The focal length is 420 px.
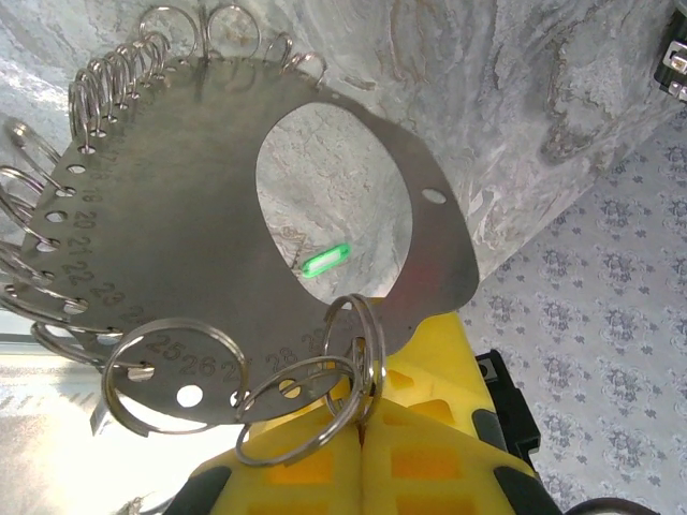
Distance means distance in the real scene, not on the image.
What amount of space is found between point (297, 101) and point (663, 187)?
644mm

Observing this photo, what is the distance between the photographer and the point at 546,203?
21.77 inches

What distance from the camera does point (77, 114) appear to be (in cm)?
17.8

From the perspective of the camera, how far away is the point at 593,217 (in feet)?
2.20

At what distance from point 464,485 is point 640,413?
2.253 ft

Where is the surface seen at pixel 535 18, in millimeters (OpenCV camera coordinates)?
(127, -164, 284)

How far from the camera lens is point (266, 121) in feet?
0.75

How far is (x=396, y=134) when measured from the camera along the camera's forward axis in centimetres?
28.5

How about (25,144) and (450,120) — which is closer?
(25,144)

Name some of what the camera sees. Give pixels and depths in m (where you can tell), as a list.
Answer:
- keyring [111, 363]
- green key [324, 261]: 0.367 m

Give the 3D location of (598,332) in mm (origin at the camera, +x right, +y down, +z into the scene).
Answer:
(379, 112, 634)

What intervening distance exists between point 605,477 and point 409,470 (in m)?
0.70

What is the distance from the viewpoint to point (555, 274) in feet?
2.23

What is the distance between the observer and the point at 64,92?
0.17 m

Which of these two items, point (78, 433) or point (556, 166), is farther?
point (556, 166)

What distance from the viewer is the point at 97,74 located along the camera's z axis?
17.1 centimetres

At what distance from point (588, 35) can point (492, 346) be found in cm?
49.9

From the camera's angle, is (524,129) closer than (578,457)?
Yes
